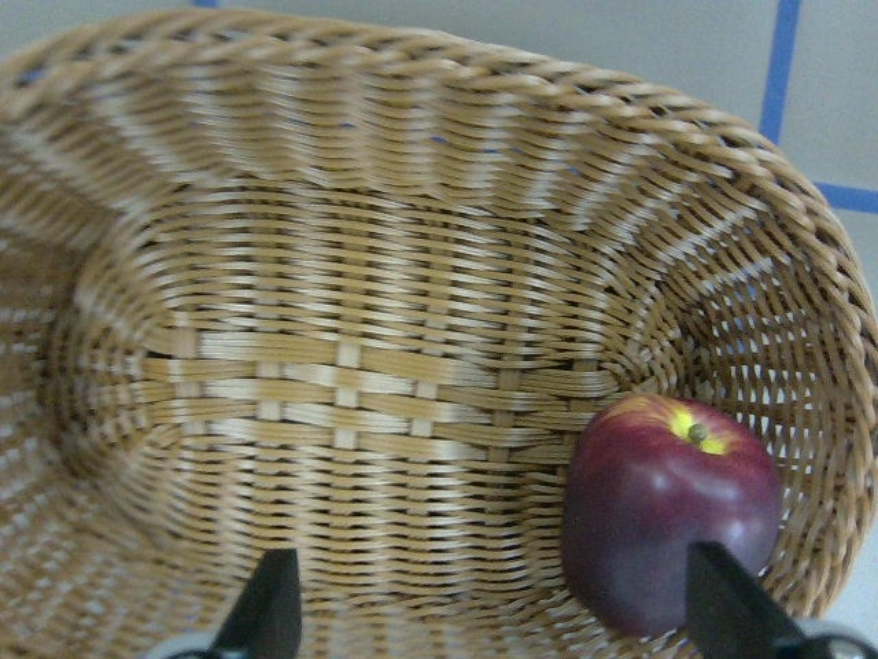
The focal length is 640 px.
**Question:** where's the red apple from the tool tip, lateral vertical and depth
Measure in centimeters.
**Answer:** 6.2 centimetres to the right, 0.5 centimetres up, 5.0 centimetres forward

